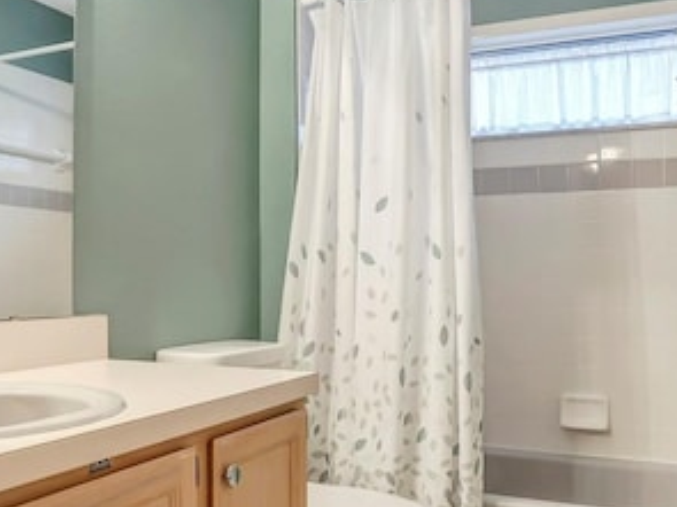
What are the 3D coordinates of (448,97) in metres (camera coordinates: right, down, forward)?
(0.33, -0.47, 2.28)

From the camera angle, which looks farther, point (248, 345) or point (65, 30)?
point (248, 345)

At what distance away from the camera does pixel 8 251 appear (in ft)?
4.92

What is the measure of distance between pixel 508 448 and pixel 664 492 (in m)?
0.57

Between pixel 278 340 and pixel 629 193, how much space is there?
1.46m

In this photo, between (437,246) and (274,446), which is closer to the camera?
(274,446)

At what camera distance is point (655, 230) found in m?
2.81

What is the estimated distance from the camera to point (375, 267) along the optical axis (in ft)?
7.49

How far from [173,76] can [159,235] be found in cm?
44

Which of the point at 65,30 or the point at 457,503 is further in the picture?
the point at 457,503

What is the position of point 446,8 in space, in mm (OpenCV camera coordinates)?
(324, -746, 2305)

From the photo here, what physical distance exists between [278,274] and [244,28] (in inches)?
31.8

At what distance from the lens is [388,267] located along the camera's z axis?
226 centimetres

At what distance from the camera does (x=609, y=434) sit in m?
2.84

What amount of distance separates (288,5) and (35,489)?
6.44 feet

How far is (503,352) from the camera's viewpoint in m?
2.99

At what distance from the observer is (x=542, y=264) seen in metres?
2.95

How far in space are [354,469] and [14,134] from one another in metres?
1.38

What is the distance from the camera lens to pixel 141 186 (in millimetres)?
1905

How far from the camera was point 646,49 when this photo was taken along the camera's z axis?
2.88m

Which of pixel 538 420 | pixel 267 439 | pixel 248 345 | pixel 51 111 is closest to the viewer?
pixel 267 439

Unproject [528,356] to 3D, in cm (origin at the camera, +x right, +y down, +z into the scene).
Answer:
(75, 41, 296)

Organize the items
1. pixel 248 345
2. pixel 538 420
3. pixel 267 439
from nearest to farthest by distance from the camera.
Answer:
pixel 267 439
pixel 248 345
pixel 538 420
